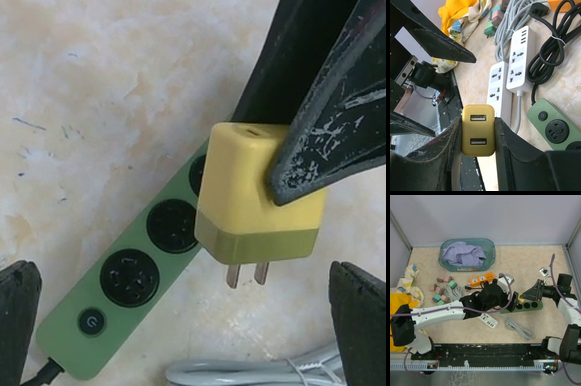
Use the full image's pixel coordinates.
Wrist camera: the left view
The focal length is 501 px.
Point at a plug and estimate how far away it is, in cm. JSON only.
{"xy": [252, 205], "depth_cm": 16.4}
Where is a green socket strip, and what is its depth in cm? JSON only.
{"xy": [130, 284], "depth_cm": 30.9}
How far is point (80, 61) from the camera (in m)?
0.381
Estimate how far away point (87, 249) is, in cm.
34.2
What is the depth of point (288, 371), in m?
0.315
